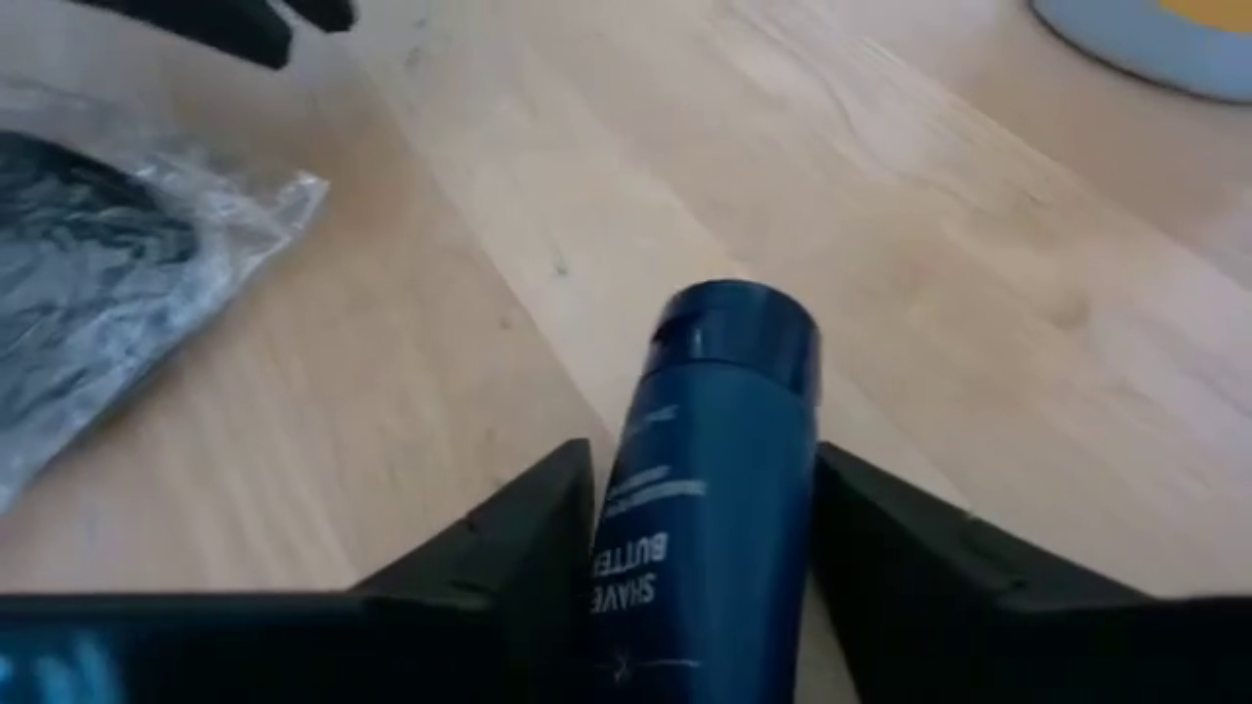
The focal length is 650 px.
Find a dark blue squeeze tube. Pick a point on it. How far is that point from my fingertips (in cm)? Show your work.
Where the fingertips would meet: pixel (694, 467), depth ≈ 10.9 cm
Dark blue squeeze tube: pixel (701, 534), depth ≈ 7.7 cm
Forward = object depth − fingertip depth = 7.7 − 10.9 = -3.2 cm
Right of the fingertips ≈ -0.2 cm
Down from the fingertips ≈ 0.3 cm
Total distance = √(forward² + right² + down²) = √((-3.2)² + (-0.2)² + 0.3²) = 3.2 cm
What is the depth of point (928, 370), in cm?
11.9
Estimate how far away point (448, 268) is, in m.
0.127
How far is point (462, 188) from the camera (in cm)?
14.0
